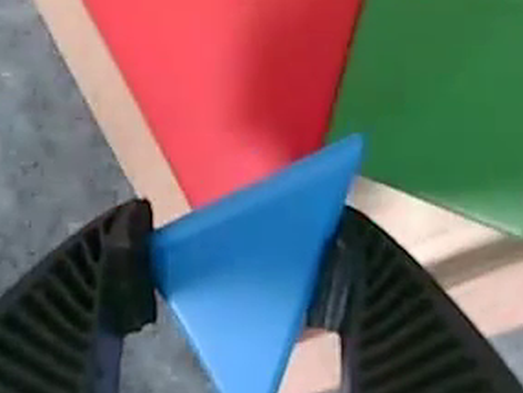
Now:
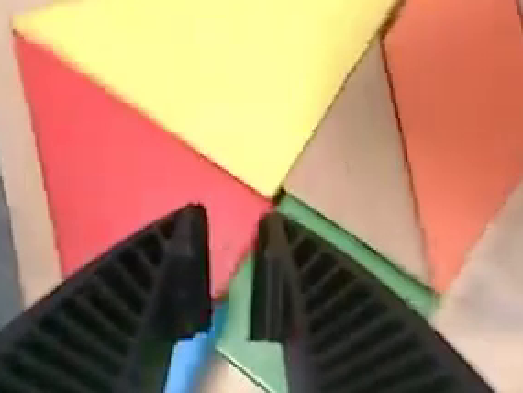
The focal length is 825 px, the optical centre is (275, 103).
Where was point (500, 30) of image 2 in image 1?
out of view
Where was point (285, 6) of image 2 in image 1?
out of view
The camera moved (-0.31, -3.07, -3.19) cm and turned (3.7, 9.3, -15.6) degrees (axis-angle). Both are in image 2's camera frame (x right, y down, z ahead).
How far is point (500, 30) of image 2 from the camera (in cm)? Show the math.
Same point in image 1: out of view, so can't triangulate
Depth by eye ≈ 15.2 cm
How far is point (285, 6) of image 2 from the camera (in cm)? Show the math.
Same point in image 1: out of view, so can't triangulate
Depth by eye ≈ 16.2 cm
